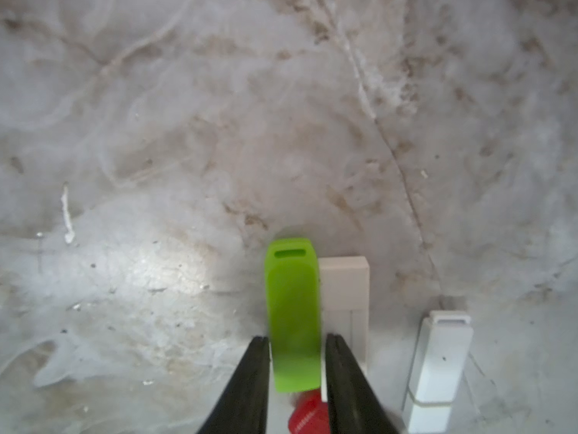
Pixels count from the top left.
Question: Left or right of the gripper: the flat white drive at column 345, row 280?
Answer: From what I can see, right.

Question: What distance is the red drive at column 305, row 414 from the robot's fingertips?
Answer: I'd put it at 31 millimeters.

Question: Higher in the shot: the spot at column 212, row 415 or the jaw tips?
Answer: The jaw tips are higher in the shot.

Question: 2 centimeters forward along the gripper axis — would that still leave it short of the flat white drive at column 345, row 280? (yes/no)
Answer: No.

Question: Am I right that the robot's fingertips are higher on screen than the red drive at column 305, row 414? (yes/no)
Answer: Yes.

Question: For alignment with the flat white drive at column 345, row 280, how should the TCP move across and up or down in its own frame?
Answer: The gripper should go 16 millimeters to the right and 23 millimeters up.

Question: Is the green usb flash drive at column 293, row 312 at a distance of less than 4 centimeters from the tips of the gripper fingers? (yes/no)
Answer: Yes.

